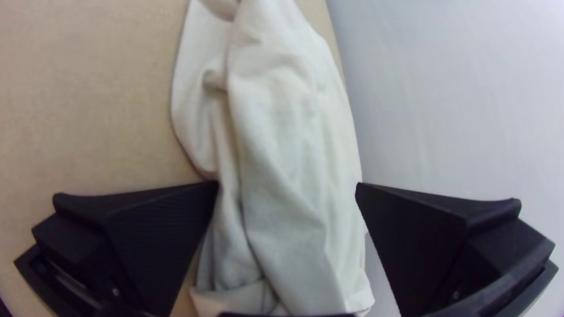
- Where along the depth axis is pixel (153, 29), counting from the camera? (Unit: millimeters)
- In this image, the depth of pixel (153, 29) is roughly 85 mm.
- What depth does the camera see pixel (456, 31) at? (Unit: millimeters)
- From the viewpoint of this photo, pixel (456, 31) is 231 mm away.
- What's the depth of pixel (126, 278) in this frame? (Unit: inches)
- From the lens, pixel (126, 278) is about 1.7 in away.
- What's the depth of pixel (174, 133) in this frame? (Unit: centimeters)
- From where the picture was taken, pixel (174, 133) is about 9.7 cm away.
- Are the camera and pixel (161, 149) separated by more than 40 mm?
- Yep.
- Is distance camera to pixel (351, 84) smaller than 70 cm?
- Yep.
